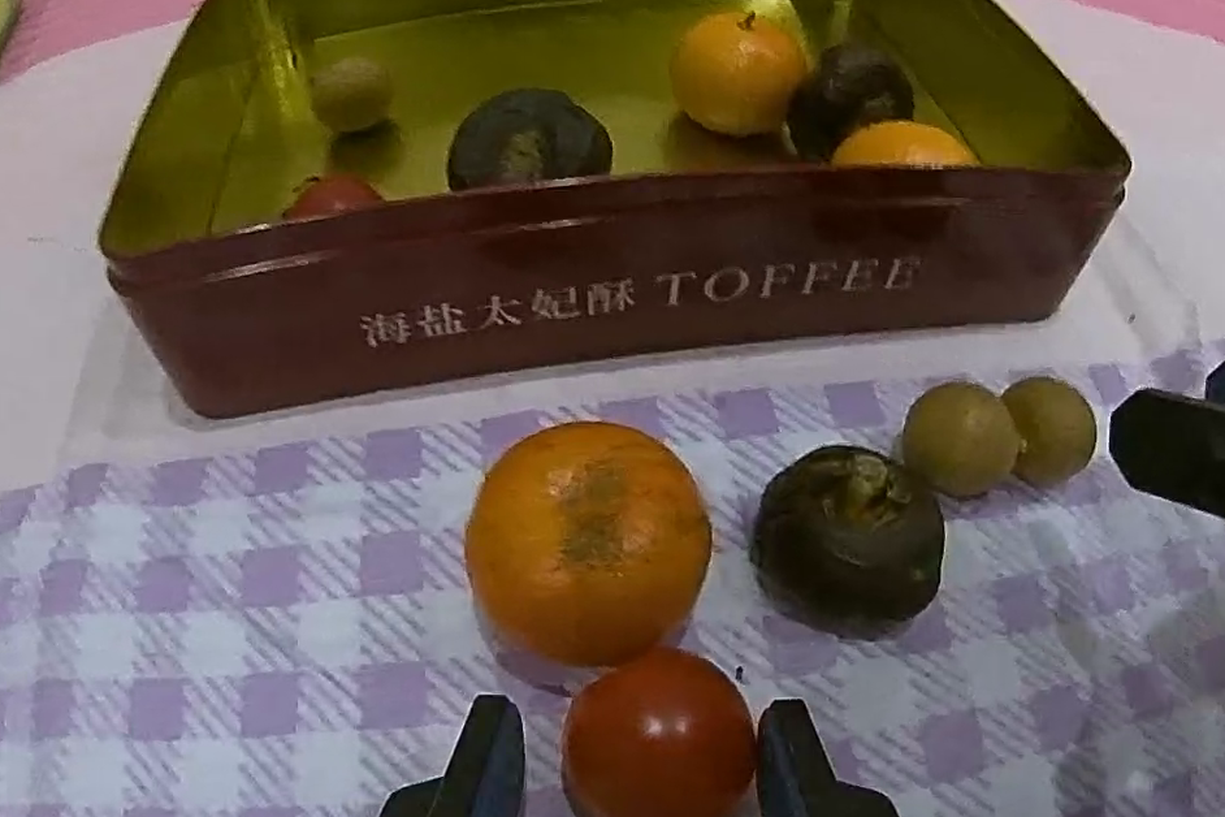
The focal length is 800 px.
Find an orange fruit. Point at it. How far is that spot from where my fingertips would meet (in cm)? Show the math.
Where the fingertips would meet: at (634, 719), depth: about 13.1 cm
Orange fruit: at (591, 526), depth: about 12.3 cm
Ahead = object depth - fingertip depth = 12.3 - 13.1 = -0.8 cm
Right of the fingertips: about -0.7 cm
Down from the fingertips: about -3.2 cm
Distance = sqrt(ahead^2 + right^2 + down^2) = sqrt((-0.8)^2 + (-0.7)^2 + (-3.2)^2) = 3.4 cm
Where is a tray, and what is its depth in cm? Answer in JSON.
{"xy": [706, 243], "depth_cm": 15.0}
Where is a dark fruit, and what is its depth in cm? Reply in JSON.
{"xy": [526, 132], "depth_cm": 17.5}
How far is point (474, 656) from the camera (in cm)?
14.3
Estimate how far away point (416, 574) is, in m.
0.150
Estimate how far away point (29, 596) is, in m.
0.141
